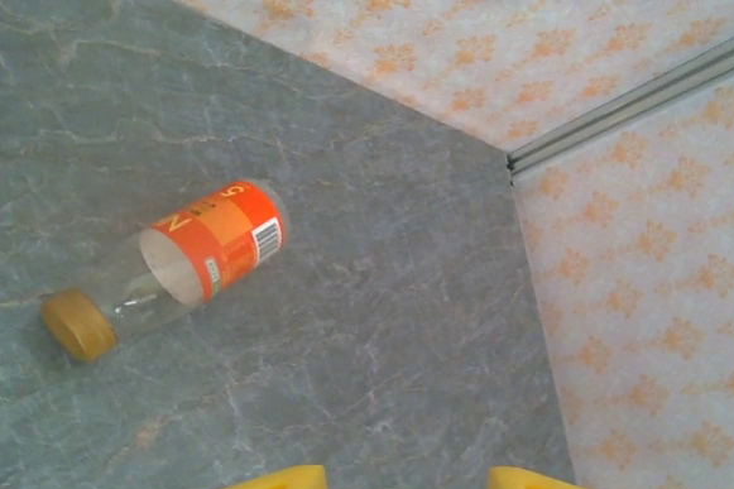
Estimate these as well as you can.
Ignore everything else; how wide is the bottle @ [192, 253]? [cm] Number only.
5.4
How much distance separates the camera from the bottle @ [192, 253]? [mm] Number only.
299
